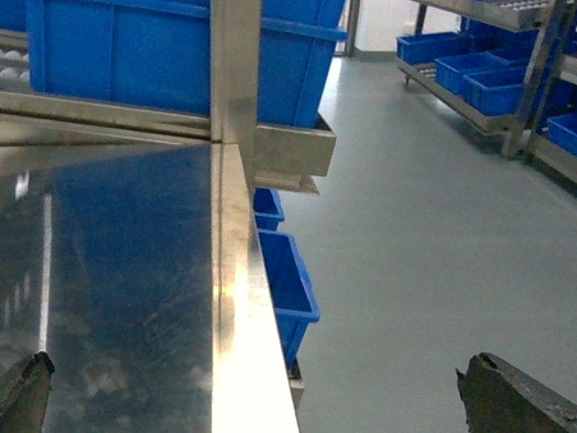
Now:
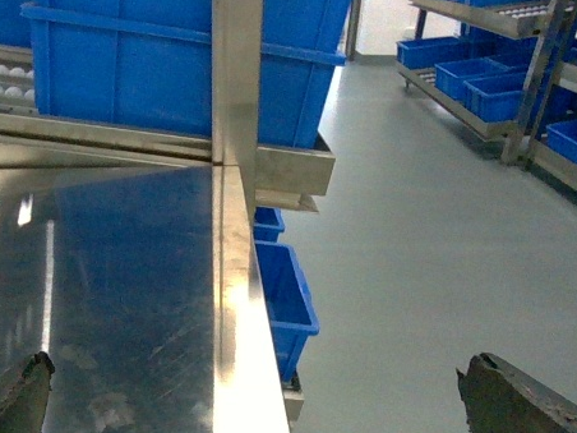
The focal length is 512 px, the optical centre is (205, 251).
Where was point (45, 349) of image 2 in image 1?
[36, 316]
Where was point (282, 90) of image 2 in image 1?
[283, 67]
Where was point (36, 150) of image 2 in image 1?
[31, 127]
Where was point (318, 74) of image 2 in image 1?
[318, 51]
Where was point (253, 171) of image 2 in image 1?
[252, 150]
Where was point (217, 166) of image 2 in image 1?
[216, 144]
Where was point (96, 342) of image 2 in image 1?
[89, 309]
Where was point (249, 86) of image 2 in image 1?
[249, 60]
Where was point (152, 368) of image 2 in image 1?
[148, 334]
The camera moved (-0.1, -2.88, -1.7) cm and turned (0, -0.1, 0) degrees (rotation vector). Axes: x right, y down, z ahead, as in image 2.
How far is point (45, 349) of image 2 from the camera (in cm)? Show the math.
Same point in image 1: (36, 316)
Lens distortion: small
Corrected for the turn = (36, 316) rotated by (0, 0.1, 0) degrees = (37, 316)
Parallax in y = 316 - 349 = -33 px
Pixels from centre = 316 - 251 = 65 px
Depth = (focal length · move down - pixels from centre · move ahead) / parallax = (512 · (-2.88) - 65 · (-1.7)) / (-33) = (-1474.56 - (-110.5)) / (-33) = -1364.06 / (-33) = 41.3 cm
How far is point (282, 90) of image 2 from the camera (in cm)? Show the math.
Same point in image 1: (283, 67)
Lens distortion: small
Corrected for the turn = (283, 67) rotated by (0, 0.1, 0) degrees = (284, 67)
Parallax in y = 67 - 90 = -23 px
Pixels from centre = 67 - 251 = -184 px
Depth = (focal length · move down - pixels from centre · move ahead) / parallax = (512 · (-2.88) - (-184) · (-1.7)) / (-23) = (-1474.56 - 312.8) / (-23) = -1787.36 / (-23) = 77.7 cm
